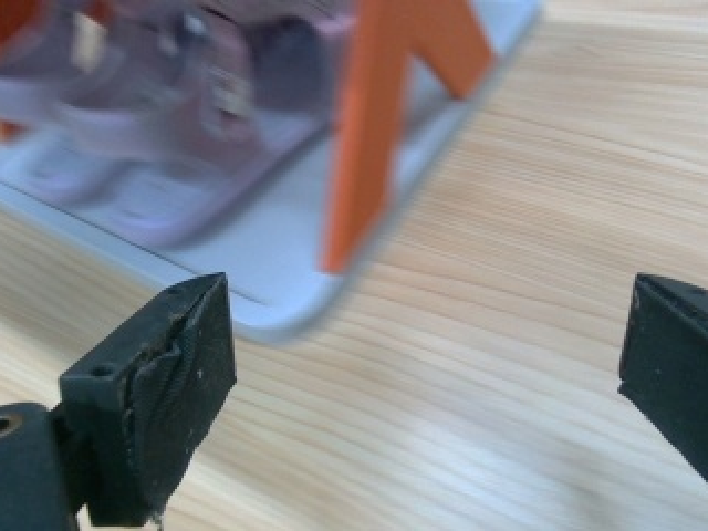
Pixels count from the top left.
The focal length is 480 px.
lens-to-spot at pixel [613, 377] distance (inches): 5.4
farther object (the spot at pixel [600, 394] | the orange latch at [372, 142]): orange latch at [372, 142]
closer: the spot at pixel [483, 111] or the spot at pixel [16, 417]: spot at pixel [16, 417]
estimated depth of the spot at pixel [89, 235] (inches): 8.4
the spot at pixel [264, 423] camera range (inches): 6.1
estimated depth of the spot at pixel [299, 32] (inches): 8.4
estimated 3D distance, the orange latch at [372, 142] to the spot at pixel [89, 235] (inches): 5.3
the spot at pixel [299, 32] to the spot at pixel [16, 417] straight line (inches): 7.7
